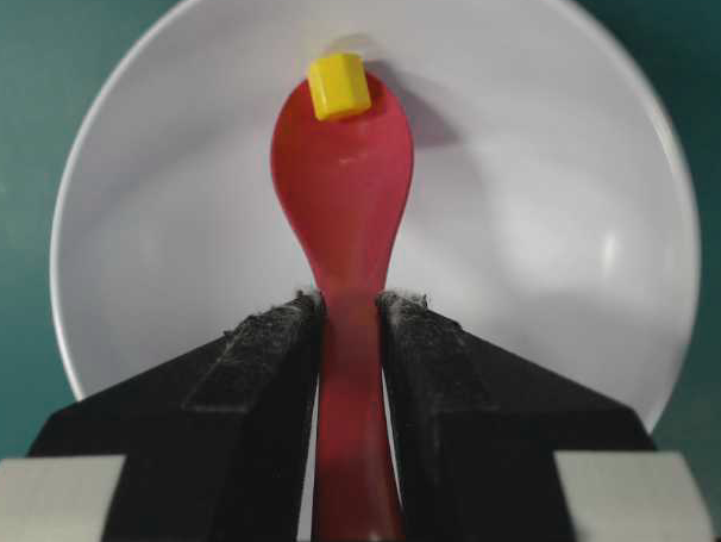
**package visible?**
No

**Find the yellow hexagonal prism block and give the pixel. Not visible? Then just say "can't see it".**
<340, 86>

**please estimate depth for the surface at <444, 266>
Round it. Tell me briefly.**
About 24 centimetres.

